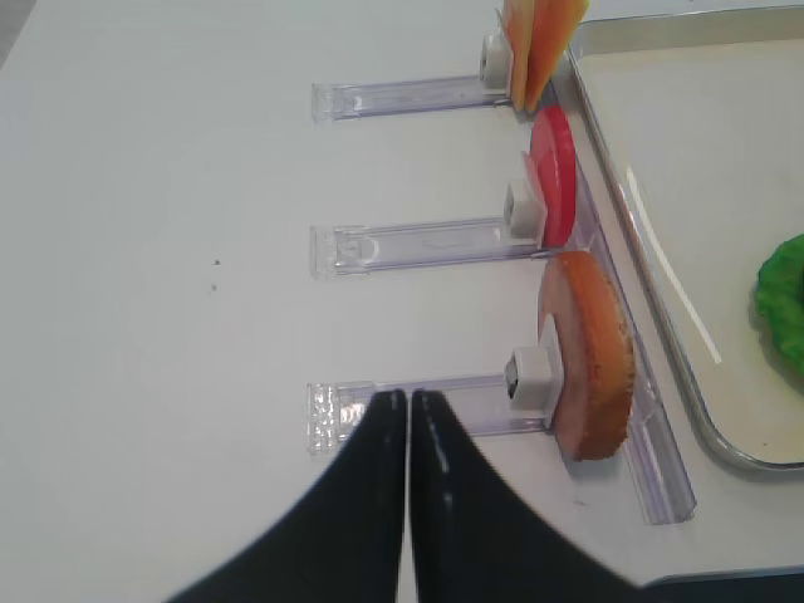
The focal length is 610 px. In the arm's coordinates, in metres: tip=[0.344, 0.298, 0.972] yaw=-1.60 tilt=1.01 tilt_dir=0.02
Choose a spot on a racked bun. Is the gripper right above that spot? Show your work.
Racked bun: at (589, 354)
Spot straight below the gripper: (443, 596)
Error right in the picture ~ 0.067 m
Error up in the picture ~ 0.073 m
Picture right, in the arm's axes = (cos(yaw), sin(yaw)) = (cos(-1.60), sin(-1.60)) = (-0.029, -1.000)
Picture up, in the arm's axes = (-sin(yaw), cos(yaw)) = (1.000, -0.029)
Move = error right * picture right + error up * picture up = 0.067 * (-0.029, -1.000) + 0.073 * (1.000, -0.029) = (0.071, -0.069) m
Target = tip + move = (0.344, 0.298) + (0.071, -0.069) = (0.415, 0.229) m
Length of the move = sqrt(0.071**2 + (-0.069)**2) = 0.099 m
Lined up (within 0.02 m)? 0.099 >= 0.02, so no
